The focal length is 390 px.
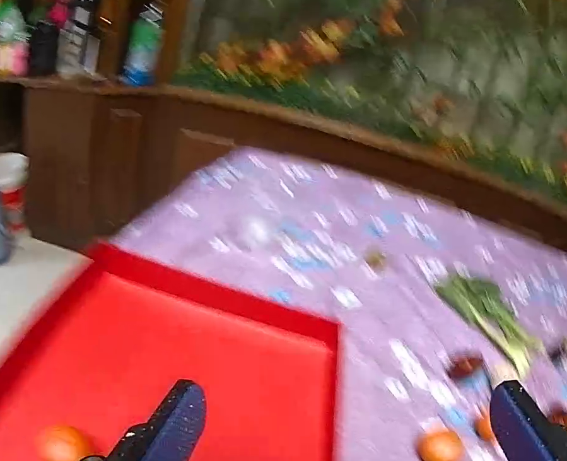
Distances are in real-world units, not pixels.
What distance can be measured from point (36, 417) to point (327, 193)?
1.840 ft

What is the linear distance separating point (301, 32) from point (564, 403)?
4.423 feet

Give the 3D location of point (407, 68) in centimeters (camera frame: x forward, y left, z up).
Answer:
(128.5, -42.9, 60.7)

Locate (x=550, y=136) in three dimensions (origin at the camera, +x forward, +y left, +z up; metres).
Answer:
(1.271, -1.057, 0.420)

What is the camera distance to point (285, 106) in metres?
1.384

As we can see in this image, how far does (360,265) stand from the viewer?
48.8 centimetres

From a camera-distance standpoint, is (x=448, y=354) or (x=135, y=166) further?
(x=135, y=166)

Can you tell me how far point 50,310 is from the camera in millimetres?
259

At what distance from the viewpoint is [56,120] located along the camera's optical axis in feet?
4.347

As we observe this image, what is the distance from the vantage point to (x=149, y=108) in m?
1.405

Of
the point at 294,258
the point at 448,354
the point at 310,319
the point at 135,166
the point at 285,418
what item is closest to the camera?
the point at 285,418

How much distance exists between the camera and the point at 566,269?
2.168 feet

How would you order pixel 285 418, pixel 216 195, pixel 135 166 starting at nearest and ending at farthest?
pixel 285 418 → pixel 216 195 → pixel 135 166

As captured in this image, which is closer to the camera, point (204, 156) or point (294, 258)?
point (294, 258)

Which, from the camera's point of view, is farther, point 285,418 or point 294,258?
point 294,258

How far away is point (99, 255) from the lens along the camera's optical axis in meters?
0.327

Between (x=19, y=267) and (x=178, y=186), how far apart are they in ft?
2.626

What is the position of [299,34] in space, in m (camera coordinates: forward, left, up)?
(1.279, -0.034, 0.711)

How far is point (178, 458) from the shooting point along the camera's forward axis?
0.283 ft

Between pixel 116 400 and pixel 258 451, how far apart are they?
0.107m

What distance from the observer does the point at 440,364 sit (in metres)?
0.349

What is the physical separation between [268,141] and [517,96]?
0.977 m

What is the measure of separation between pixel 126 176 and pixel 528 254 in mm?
1447
